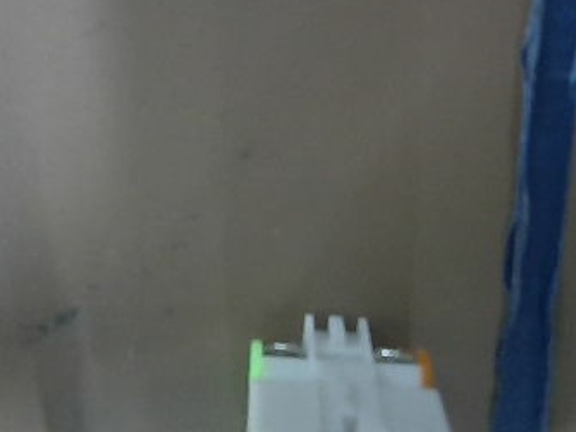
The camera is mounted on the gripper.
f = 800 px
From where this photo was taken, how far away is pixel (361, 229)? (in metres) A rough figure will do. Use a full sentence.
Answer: The estimated depth of pixel (361, 229) from the camera is 0.14 metres.
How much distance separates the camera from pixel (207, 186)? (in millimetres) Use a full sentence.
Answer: The distance from the camera to pixel (207, 186) is 134 millimetres.
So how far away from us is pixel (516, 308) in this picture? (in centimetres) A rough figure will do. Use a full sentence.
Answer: The camera is separated from pixel (516, 308) by 14 centimetres.
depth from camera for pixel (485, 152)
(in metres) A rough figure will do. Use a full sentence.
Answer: Pixel (485, 152) sits 0.13 metres from the camera.
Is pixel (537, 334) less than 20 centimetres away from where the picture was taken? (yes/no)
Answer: yes
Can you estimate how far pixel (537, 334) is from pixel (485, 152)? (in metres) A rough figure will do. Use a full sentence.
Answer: Measured point to point, pixel (485, 152) and pixel (537, 334) are 0.04 metres apart.
